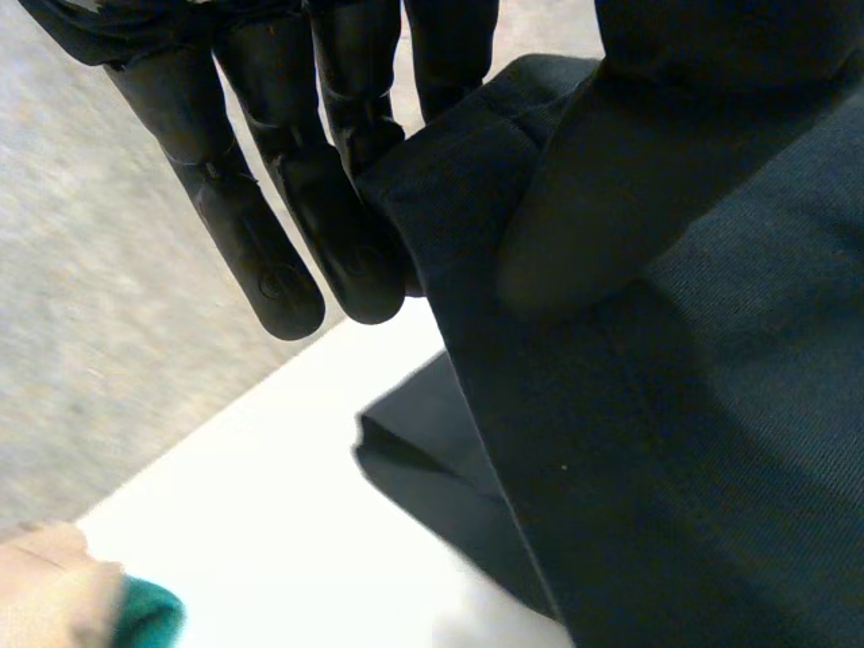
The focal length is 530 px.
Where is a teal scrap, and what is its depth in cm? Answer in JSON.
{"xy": [142, 616], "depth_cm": 29.7}
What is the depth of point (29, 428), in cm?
53.6
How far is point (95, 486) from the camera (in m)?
0.570
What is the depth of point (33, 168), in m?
0.516
